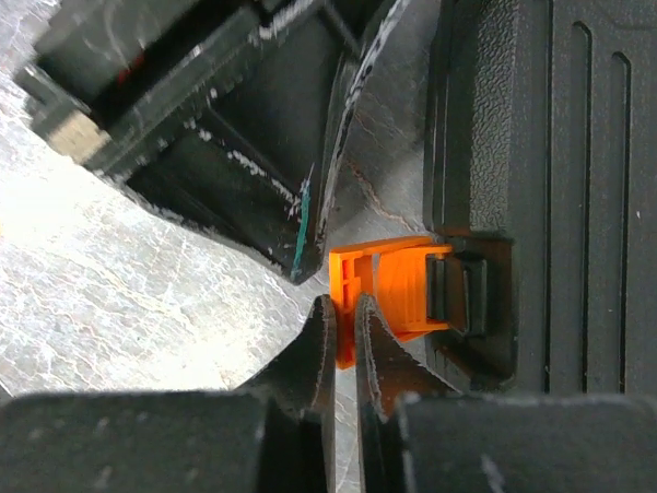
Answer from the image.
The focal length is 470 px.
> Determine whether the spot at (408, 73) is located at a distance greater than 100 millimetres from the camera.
yes
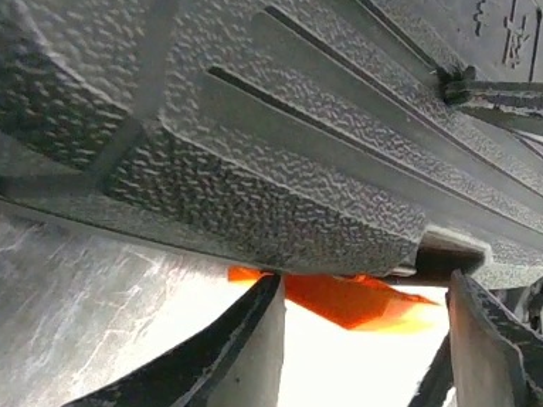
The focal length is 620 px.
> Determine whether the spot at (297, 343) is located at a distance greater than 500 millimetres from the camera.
no
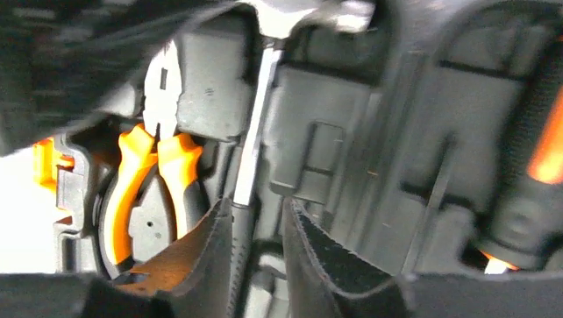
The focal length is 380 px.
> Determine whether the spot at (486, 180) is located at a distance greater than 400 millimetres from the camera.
no
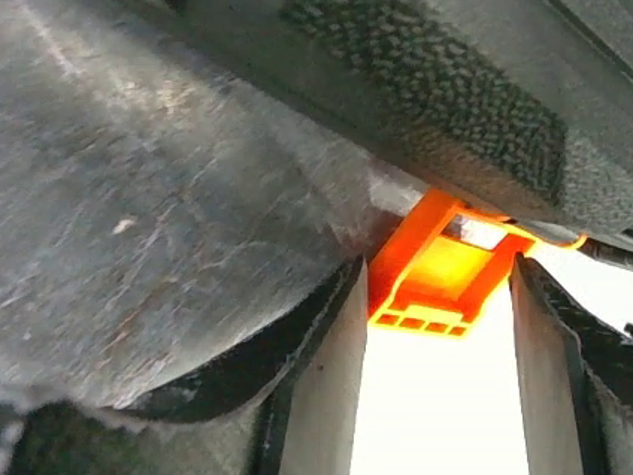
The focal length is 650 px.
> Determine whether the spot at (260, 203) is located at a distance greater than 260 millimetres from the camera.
no
